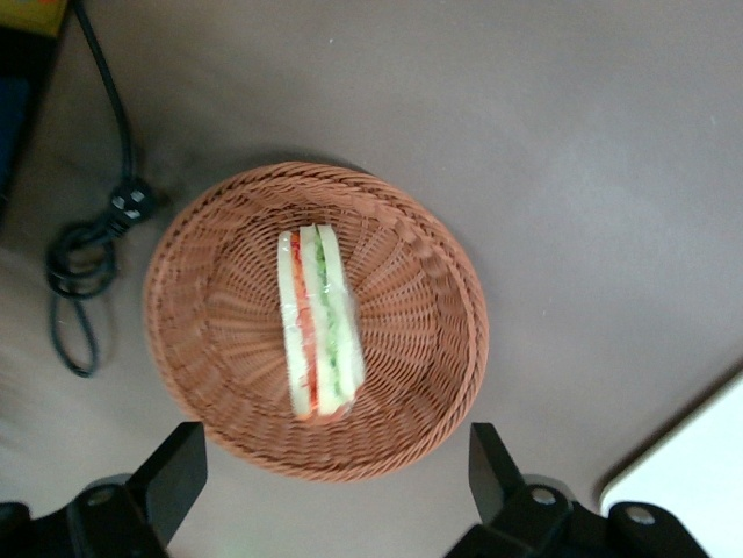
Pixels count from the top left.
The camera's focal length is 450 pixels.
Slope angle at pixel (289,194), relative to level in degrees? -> Around 62°
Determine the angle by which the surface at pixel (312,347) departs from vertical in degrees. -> Around 49°
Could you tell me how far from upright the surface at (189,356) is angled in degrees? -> Around 33°
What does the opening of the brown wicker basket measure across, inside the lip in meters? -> Around 0.272 m
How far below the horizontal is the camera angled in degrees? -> Around 70°
